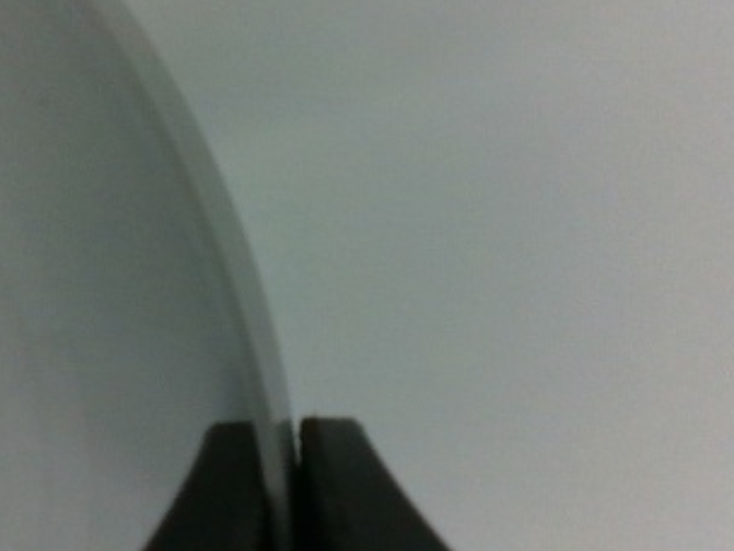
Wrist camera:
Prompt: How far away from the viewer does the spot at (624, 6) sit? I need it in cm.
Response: 24.4

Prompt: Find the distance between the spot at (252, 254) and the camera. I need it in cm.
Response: 26.0

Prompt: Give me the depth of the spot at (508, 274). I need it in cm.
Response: 25.6

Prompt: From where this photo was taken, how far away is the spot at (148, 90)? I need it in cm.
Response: 25.8

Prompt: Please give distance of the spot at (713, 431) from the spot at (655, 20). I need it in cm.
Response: 9.1

